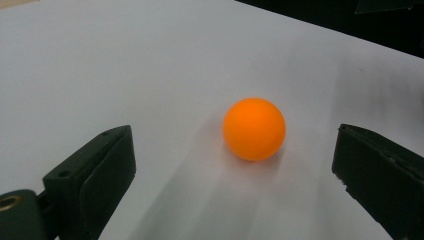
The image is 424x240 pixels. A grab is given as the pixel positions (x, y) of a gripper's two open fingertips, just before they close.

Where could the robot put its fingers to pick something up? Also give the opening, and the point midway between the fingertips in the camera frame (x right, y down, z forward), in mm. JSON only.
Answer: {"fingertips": [[206, 133], [289, 147]], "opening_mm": 57, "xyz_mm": [24, 14, 148]}

